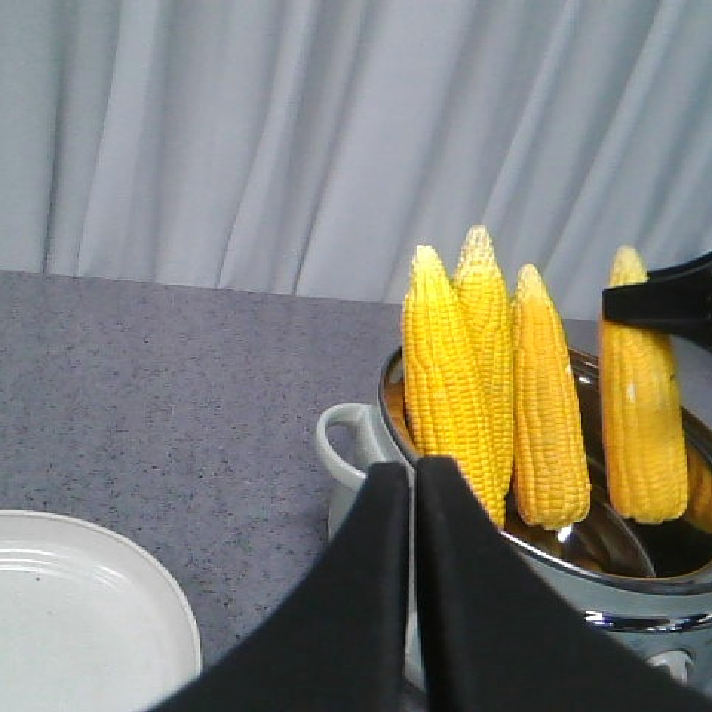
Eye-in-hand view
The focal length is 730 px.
| the pot L/R of the fingertips | right |
| the white plate at pixel (71,622) from fingertips, gripper axes | left by 6.8 inches, down by 8.3 inches, forward by 7.9 inches |
| EE-frame vertical error the pot | down by 6.6 inches |
| forward distance from fingertips along the gripper's axis to the pot | 6.8 inches |
| end effector advance needed to reach the corn cob at pixel (552,482) | 11.5 inches |
| fingertip-to-corn cob at pixel (552,482) lateral offset | right by 3.7 inches |
